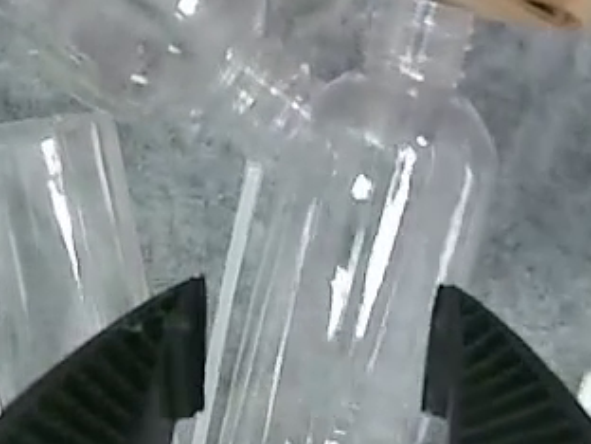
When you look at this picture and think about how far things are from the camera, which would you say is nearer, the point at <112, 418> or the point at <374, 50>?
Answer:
the point at <112, 418>
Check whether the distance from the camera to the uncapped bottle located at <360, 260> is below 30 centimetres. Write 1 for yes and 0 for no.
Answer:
1
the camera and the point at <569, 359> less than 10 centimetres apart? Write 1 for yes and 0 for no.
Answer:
0
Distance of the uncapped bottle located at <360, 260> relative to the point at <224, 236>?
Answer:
around 3.2 centimetres
